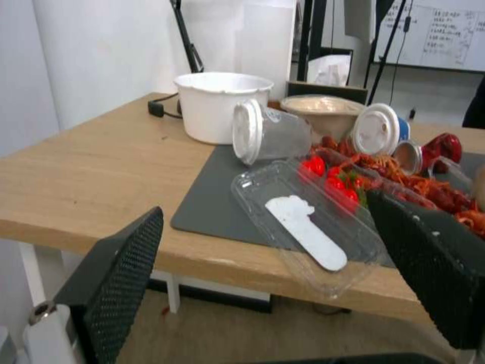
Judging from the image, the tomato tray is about 19.0 cm long.
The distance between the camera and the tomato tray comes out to 30.9 cm.
